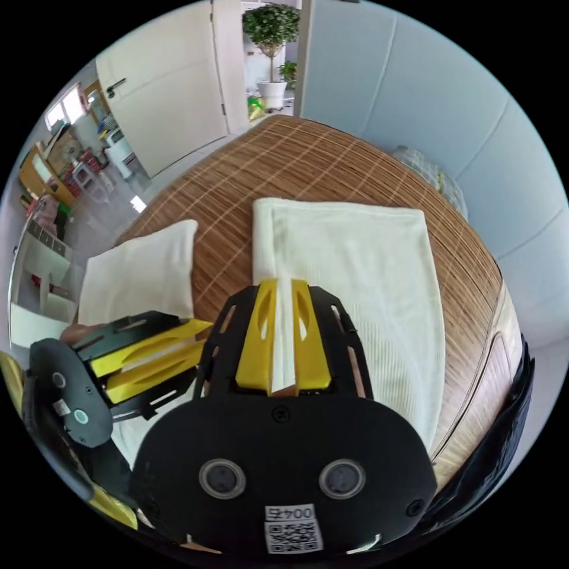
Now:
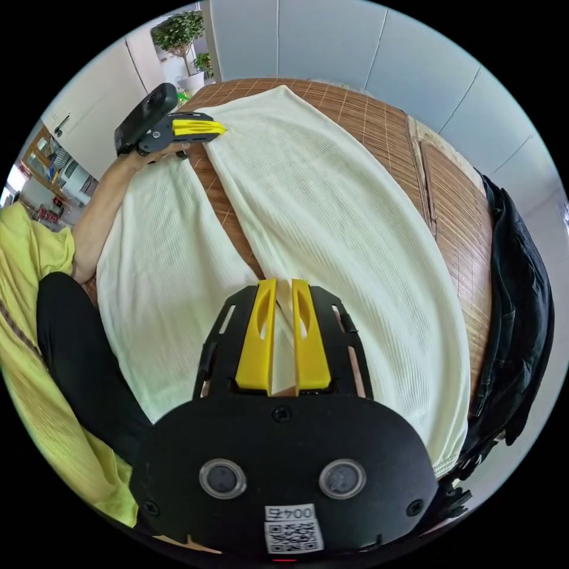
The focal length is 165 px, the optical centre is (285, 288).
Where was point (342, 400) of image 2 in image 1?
on the gripper
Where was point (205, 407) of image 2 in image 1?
on the gripper
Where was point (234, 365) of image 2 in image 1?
on the gripper
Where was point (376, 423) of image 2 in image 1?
on the gripper
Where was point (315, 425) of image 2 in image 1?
on the gripper
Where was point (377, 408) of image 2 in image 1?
on the gripper
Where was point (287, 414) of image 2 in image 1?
on the gripper
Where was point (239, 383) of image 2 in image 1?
on the gripper
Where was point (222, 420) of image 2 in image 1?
on the gripper
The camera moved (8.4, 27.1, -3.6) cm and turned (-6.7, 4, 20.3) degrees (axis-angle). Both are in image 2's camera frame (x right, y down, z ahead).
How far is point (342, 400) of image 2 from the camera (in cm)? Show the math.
In image 1: it moves with the camera, so can't triangulate
Depth by eye: about 4.8 cm
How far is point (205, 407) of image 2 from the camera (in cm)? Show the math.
In image 1: it moves with the camera, so can't triangulate
Depth by eye: about 4.5 cm
